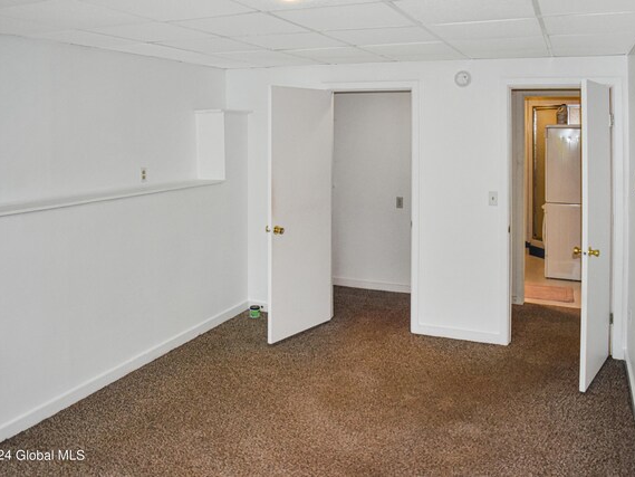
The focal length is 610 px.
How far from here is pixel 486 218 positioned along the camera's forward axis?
4572 millimetres

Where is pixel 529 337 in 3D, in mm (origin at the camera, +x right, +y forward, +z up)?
(1672, 4772, -783)

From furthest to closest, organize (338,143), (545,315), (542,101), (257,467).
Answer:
(542,101) > (338,143) > (545,315) > (257,467)

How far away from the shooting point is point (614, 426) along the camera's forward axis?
10.6 feet

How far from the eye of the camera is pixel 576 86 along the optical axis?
4.30 m

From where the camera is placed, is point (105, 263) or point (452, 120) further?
point (452, 120)

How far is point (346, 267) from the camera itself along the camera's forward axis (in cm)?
663

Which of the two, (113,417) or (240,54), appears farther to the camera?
(240,54)

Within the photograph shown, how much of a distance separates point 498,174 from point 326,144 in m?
1.39

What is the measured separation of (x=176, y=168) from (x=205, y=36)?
1.47 m

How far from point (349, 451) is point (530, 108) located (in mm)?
6329

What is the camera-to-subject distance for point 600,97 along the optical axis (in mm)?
3881

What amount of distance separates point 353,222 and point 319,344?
7.18 feet

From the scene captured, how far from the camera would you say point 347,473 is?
2826mm

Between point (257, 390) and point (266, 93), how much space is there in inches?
102

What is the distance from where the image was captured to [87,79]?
377 centimetres

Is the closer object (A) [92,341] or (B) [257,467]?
(B) [257,467]

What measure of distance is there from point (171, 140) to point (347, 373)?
2.18 metres

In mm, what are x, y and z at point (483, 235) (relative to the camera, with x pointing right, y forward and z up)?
(1260, 4592, 25)

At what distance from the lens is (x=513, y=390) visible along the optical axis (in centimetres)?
374

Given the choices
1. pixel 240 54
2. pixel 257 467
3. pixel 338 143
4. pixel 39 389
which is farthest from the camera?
pixel 338 143

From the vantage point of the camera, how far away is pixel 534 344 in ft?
15.1

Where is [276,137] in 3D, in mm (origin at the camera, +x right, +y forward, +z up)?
(-302, 4463, 735)
